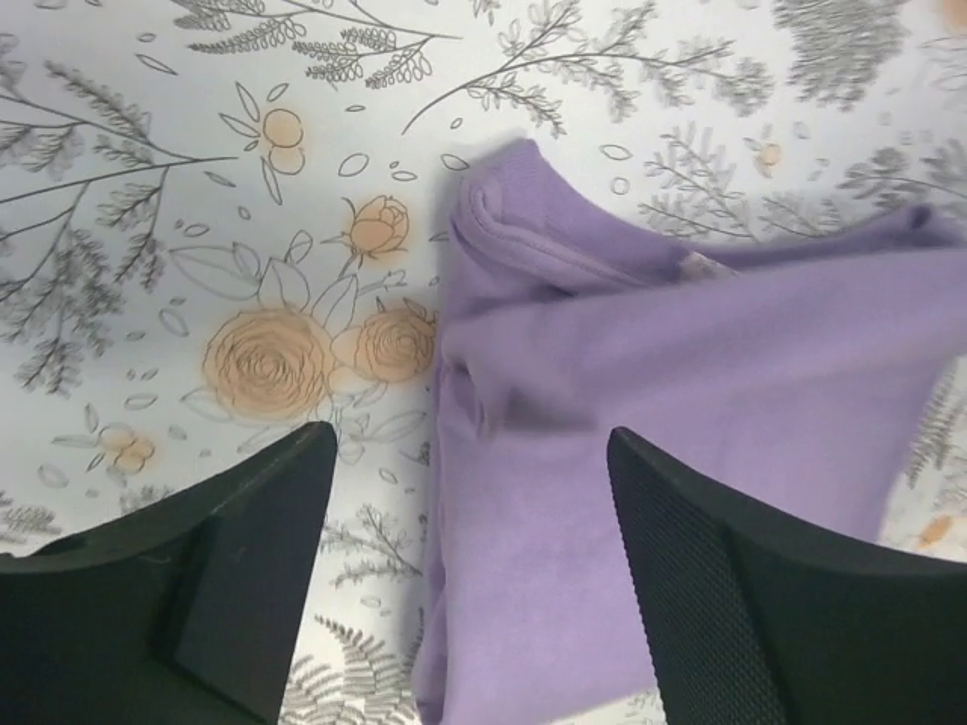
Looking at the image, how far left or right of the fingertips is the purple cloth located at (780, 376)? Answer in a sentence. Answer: Compared with the fingertips, the purple cloth located at (780, 376) sits off to the side by 10.4 cm right.
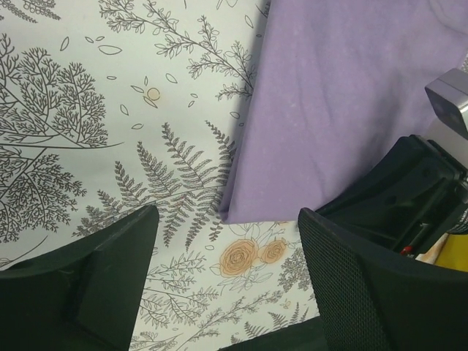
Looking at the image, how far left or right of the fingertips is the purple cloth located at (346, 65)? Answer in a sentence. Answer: Compared with the fingertips, the purple cloth located at (346, 65) sits off to the side by 9.8 cm right.
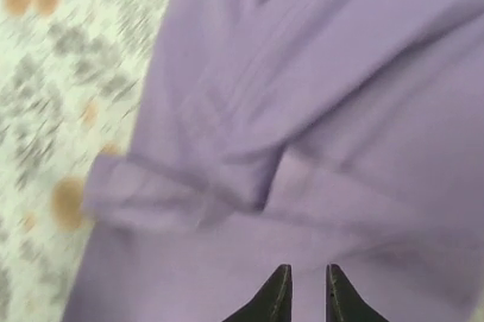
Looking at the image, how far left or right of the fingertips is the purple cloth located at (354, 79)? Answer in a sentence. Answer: Compared with the fingertips, the purple cloth located at (354, 79) sits off to the side by 2.2 cm right.
